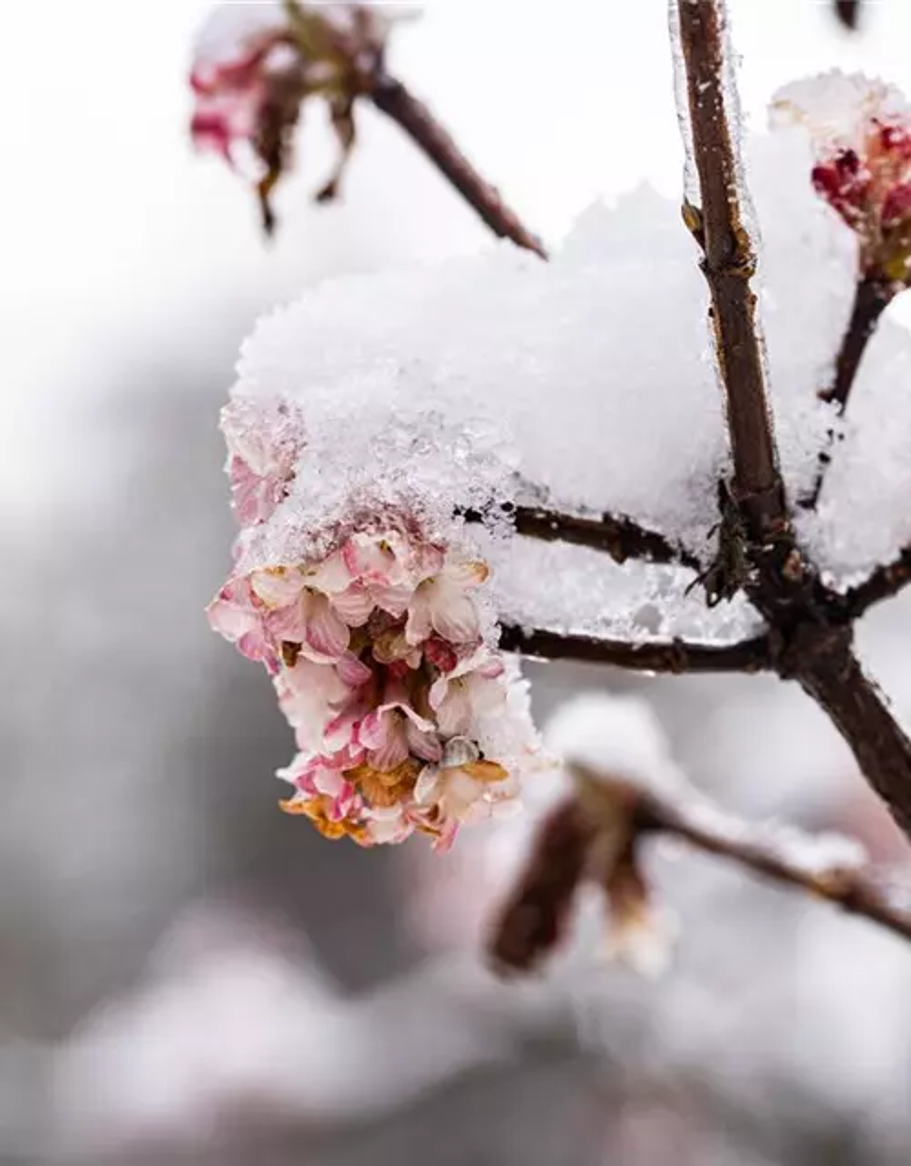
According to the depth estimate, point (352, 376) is 289 mm from the camera.
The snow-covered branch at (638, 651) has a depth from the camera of 295 mm.
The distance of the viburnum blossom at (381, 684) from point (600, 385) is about 54 mm.
